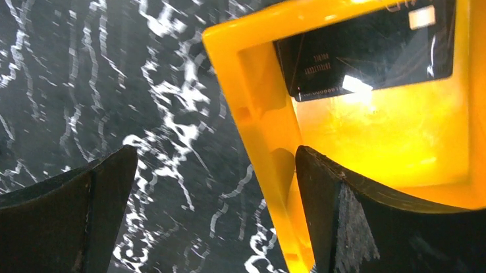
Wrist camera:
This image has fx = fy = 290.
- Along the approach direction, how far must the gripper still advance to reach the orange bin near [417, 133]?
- 0.015 m
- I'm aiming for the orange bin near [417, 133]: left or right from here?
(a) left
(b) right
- (b)
